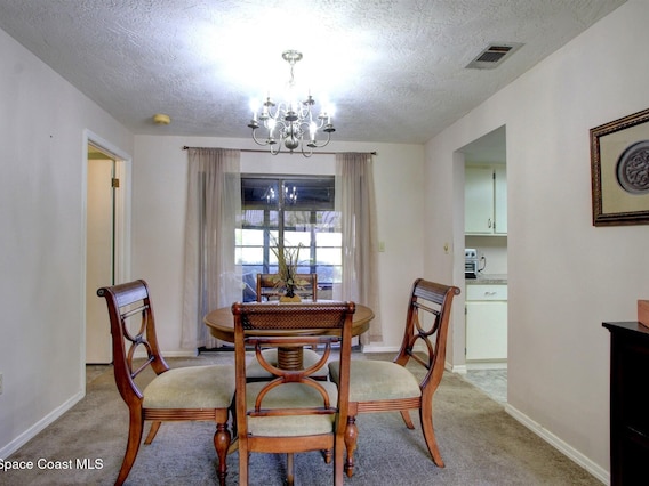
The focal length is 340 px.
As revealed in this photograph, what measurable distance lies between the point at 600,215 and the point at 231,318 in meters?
2.05

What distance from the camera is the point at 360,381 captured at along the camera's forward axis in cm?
177

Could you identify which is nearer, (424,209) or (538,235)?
(538,235)

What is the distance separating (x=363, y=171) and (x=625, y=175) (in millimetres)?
2507

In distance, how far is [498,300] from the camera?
139 inches

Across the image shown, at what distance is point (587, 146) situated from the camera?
1.94 metres

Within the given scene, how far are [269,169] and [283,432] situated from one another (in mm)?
3028

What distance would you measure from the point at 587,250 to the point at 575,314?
38 centimetres

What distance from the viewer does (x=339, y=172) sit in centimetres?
393

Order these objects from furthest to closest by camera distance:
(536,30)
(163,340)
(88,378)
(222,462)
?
1. (163,340)
2. (88,378)
3. (536,30)
4. (222,462)

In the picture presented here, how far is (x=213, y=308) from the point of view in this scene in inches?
144

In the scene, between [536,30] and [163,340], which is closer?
[536,30]

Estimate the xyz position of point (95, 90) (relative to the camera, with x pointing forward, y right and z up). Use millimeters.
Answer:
(2645, -1799, 1195)

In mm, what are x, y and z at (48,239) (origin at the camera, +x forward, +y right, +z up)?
(2282, -1875, 27)

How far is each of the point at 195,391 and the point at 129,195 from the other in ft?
8.91

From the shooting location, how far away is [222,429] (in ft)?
5.13

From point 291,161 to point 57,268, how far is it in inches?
96.3

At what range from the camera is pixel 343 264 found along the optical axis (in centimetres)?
390

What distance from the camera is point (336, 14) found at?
1770mm

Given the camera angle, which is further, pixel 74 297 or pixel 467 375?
pixel 467 375

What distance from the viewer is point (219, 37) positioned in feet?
6.39

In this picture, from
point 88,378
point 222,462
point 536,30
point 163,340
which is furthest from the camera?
point 163,340

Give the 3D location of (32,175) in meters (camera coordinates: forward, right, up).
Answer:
(2.13, -1.86, 0.43)
